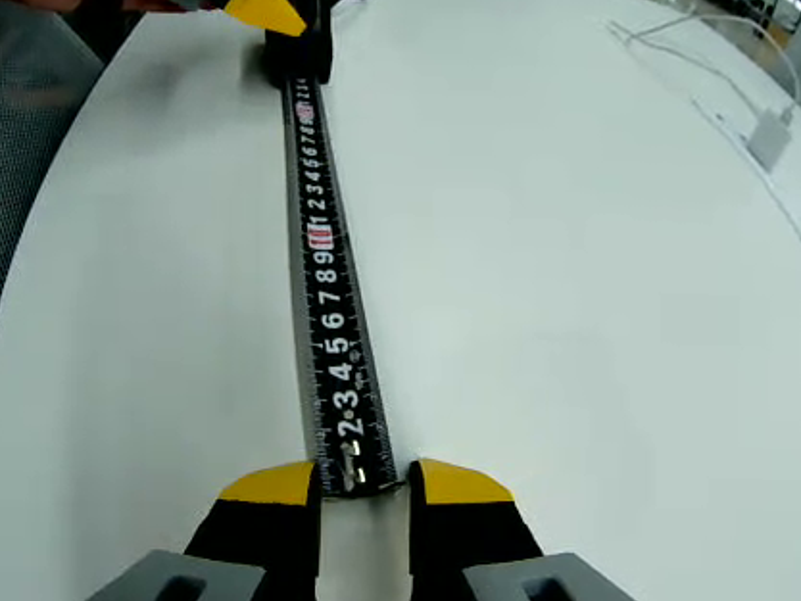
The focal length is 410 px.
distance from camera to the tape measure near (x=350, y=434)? About 0.12 metres
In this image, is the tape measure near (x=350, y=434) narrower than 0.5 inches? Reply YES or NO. NO
